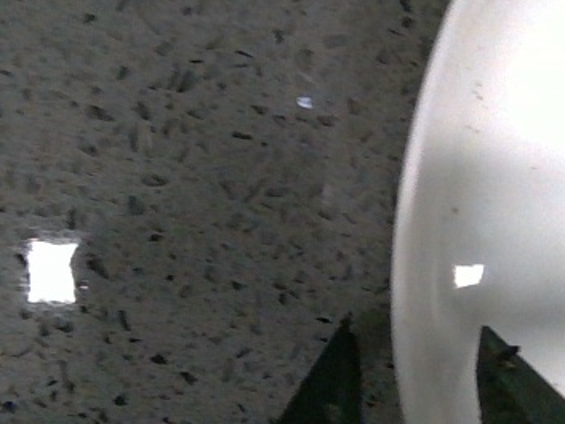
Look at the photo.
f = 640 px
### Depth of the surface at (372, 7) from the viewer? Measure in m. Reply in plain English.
The estimated depth of the surface at (372, 7) from the camera is 0.092 meters.

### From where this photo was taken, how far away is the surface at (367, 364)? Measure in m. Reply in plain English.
Along the camera's viewing axis, the surface at (367, 364) is 0.099 meters out.

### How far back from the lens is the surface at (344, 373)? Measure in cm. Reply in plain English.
Measured from the camera, the surface at (344, 373) is 8.7 centimeters away.

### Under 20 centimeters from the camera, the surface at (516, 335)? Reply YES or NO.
YES.

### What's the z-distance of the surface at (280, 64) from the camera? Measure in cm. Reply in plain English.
Measured from the camera, the surface at (280, 64) is 9.1 centimeters away.

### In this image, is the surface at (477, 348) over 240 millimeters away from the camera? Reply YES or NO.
NO.

